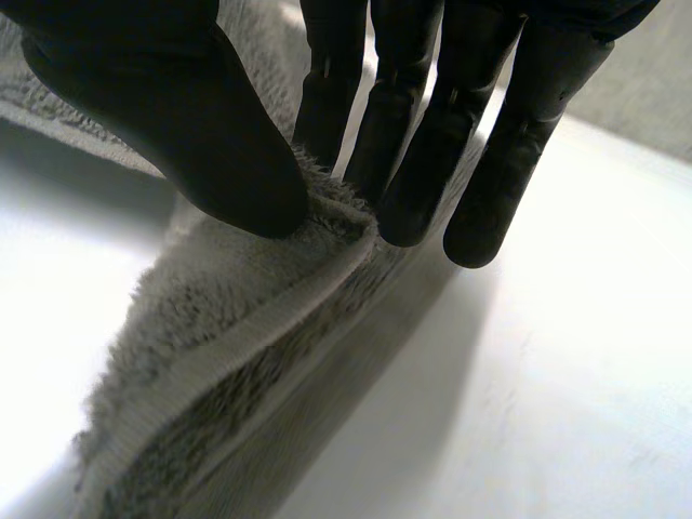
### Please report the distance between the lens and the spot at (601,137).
It's roughly 0.52 metres from the lens.

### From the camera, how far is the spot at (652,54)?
It's roughly 0.51 metres from the lens.

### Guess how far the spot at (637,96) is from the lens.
0.53 metres.

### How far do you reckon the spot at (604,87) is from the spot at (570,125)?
Around 0.08 metres.

